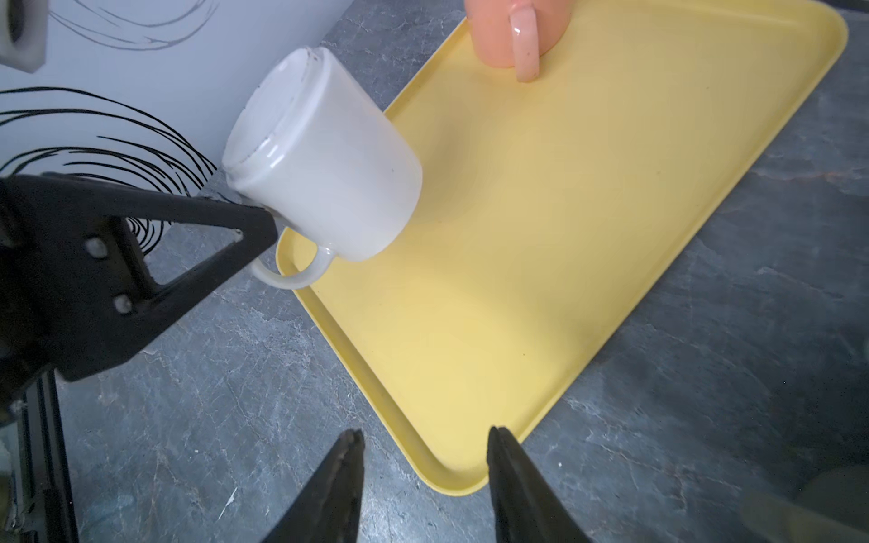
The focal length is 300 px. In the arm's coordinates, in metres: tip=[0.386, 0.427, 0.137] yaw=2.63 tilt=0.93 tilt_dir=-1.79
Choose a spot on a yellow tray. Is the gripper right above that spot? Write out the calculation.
Yellow tray: at (587, 235)
Going straight down, the gripper lands at: (487, 425)
Error right in the picture ~ 0.080 m
Error up in the picture ~ 0.113 m
Picture right, in the arm's axes = (cos(yaw), sin(yaw)) = (cos(2.63), sin(2.63)) = (-0.872, 0.490)
Picture up, in the arm's axes = (-sin(yaw), cos(yaw)) = (-0.490, -0.872)
Move = error right * picture right + error up * picture up = 0.080 * (-0.872, 0.490) + 0.113 * (-0.490, -0.872) = (-0.125, -0.059) m
Goal = tip + move = (0.386, 0.427) + (-0.125, -0.059) = (0.261, 0.368) m
Length of the move = sqrt((-0.125)**2 + (-0.059)**2) = 0.138 m
Lined up (within 0.02 m)? 0.138 >= 0.02, so no
